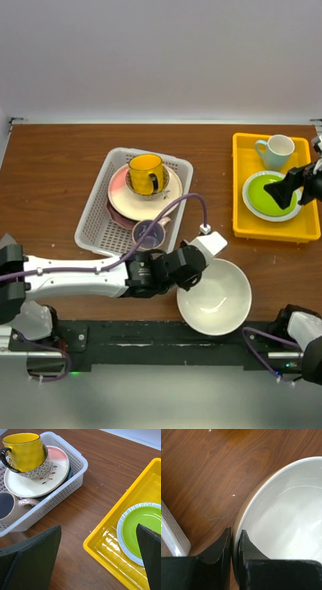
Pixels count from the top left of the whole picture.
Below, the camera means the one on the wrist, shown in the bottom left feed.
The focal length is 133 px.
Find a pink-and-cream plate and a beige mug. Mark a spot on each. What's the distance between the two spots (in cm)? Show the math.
Pink-and-cream plate: pixel (47, 482), depth ~ 39.2 cm
Beige mug: pixel (4, 507), depth ~ 36.8 cm
Difference in the image plane ~ 13.4 cm
Depth difference = 39.2 - 36.8 = 2.4 cm
Total distance = sqrt(difference in the image plane**2 + depth difference**2) = sqrt(13.4**2 + 2.4**2) = 13.6 cm
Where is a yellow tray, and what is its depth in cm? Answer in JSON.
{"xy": [103, 543], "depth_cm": 40.2}
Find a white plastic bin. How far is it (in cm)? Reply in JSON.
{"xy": [80, 461], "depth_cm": 42.0}
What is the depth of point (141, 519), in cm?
39.0
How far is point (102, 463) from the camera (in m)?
0.529
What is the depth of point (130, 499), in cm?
43.2
